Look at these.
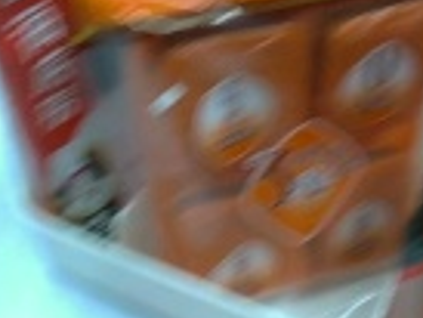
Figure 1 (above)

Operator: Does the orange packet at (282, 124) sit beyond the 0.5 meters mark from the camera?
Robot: No.
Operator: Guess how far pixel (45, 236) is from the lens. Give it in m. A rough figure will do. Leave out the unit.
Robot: 0.33
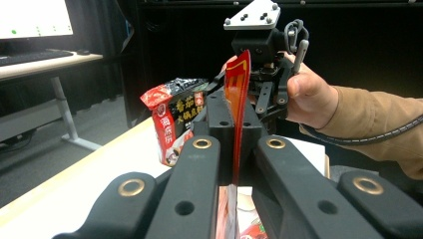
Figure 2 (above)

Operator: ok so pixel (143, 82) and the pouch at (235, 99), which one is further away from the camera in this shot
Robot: pixel (143, 82)
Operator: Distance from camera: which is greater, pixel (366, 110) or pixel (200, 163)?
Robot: pixel (366, 110)
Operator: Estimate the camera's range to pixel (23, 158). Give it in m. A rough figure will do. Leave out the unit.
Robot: 1.64
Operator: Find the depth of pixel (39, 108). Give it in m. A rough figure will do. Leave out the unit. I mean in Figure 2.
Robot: 1.57
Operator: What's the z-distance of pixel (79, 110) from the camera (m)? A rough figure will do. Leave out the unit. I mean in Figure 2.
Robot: 2.37
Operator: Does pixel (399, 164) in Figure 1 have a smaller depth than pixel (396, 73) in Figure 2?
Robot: Yes.
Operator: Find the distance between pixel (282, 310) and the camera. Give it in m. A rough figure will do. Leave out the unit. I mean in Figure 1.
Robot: 0.34
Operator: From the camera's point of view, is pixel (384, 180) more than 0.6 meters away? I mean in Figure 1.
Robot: No.
